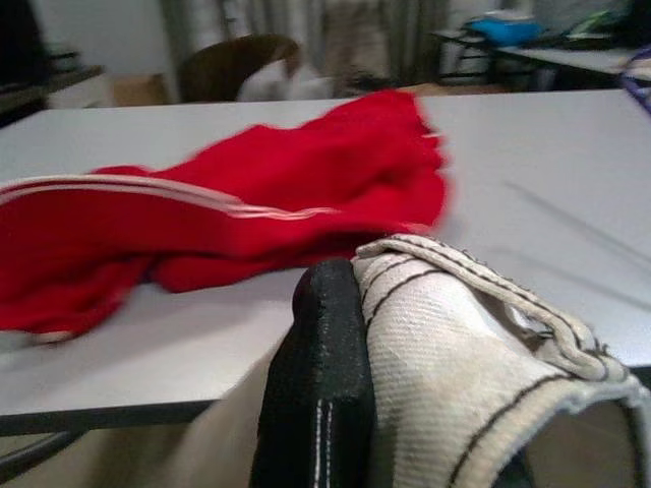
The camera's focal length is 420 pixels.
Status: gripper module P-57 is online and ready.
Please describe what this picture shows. A crumpled red cloth with white trim lies on a white table, with a gripper covered in off-white and black fabric in the foreground and a blurred room behind.
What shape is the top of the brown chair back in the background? The top of the chair back is rounded.
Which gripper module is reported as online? The module reported as online is P-57.
If I'm looking through this camera, how far away is the point at (328,225)? Seen from the camera, the point at (328,225) lies at a depth of 29.0 cm.
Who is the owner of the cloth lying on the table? The photo cannot show that.
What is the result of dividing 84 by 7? Dividing 84 by 7 gives 12.
